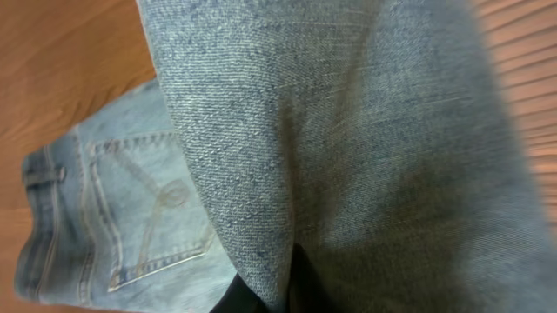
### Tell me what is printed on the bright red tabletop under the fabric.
The surface is brown, not bright red.

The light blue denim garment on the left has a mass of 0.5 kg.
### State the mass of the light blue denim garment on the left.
The light blue denim garment has a mass of 0.5 kg.

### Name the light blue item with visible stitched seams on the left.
folded denim garment

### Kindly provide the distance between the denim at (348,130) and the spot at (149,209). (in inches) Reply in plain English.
Roughly 7.8 inches.

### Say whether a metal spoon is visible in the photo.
No, there is no metal spoon in view.

